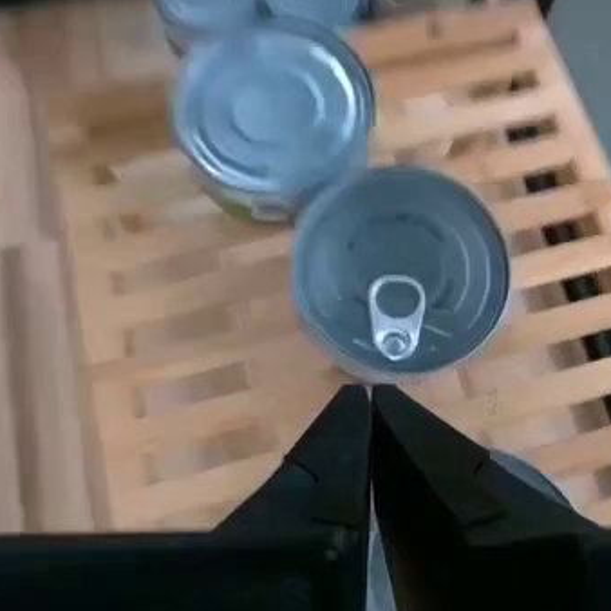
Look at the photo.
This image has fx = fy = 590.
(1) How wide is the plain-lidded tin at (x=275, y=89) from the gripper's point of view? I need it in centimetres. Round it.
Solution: The physical width of the plain-lidded tin at (x=275, y=89) comes out to 8 cm.
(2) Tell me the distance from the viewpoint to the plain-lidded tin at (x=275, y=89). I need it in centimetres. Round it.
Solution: Looking through the camera, the plain-lidded tin at (x=275, y=89) is about 24 cm away.
